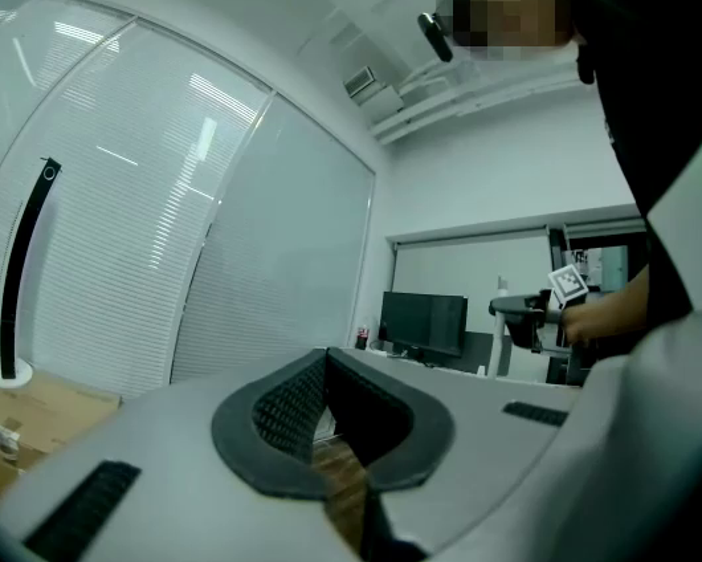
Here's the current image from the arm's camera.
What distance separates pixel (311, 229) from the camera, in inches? I'd say 48.6in.
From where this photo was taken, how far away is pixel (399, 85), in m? Around 1.359m.
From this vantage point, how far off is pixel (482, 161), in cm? Approximately 132.1cm.
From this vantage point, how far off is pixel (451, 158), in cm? Around 151.4cm.
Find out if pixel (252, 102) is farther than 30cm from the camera Yes
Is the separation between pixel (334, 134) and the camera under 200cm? Yes
